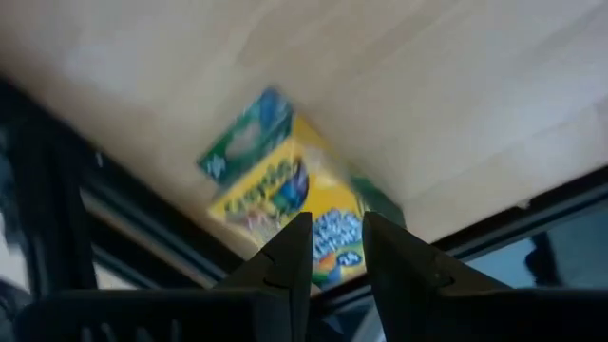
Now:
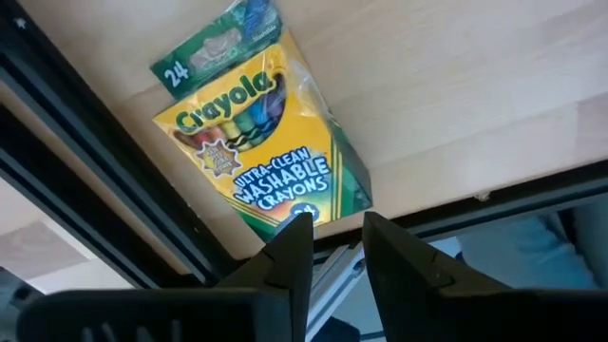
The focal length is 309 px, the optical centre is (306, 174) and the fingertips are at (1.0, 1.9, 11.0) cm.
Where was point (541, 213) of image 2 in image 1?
[591, 211]
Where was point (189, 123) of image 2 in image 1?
[235, 208]
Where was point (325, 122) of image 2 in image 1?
[347, 184]
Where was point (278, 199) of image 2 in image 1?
[323, 252]
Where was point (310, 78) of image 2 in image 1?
[325, 155]
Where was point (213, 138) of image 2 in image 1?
[256, 215]
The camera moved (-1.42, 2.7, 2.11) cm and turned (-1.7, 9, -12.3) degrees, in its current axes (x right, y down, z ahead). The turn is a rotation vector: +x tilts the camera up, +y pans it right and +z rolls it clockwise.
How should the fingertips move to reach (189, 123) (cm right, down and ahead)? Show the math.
Match in image 1: (235, 208)
Lens distortion: small
With the camera's turn undone = (235, 208) rotated by (1.7, -9, 12.3) degrees = (177, 178)
Disparity in y = 178 - 123 = 55 px
Pixels from centre = 178 - 174 = 4 px
Depth = (focal length × move down - pixels from centre × move ahead) / disparity = (309 × 2.7 - 4 × 2.11) / 55 = (834.3 - 8.44) / 55 = 825.86 / 55 = 15.0 cm
Right of the camera = (x - centre x) × depth / focal length = (189 - 306) × 15.0 / 309 = -5.7 cm
Down from the camera = (y - centre y) × depth / focal length = (123 - 174) × 15.0 / 309 = -2.5 cm
Offset = (right, down, depth) - fingertips = (-5.7, -2.5, 15.0) - (1.0, 1.9, 11.0) = (-6.7, -4.4, 4.0) cm
Would closing now pinch that exact spot? no
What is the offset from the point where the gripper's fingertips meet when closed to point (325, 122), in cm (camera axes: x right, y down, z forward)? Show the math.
Match in image 1: (347, 184)
Lens distortion: small
With the camera's turn undone = (347, 184) rotated by (1.7, -9, 12.3) degrees = (297, 178)
Disparity in y = 178 - 122 = 56 px
Pixels from centre = 178 - 174 = 4 px
Depth = (focal length × move down - pixels from centre × move ahead) / disparity = (309 × 2.7 - 4 × 2.11) / 56 = (834.3 - 8.44) / 56 = 825.86 / 56 = 14.7 cm
Right of the camera = (x - centre x) × depth / focal length = (325 - 306) × 14.7 / 309 = 0.9 cm
Down from the camera = (y - centre y) × depth / focal length = (122 - 174) × 14.7 / 309 = -2.5 cm
Offset = (right, down, depth) - fingertips = (0.9, -2.5, 14.7) - (1.0, 1.9, 11.0) = (-0.1, -4.4, 3.7) cm
Would closing now pinch that exact spot? no
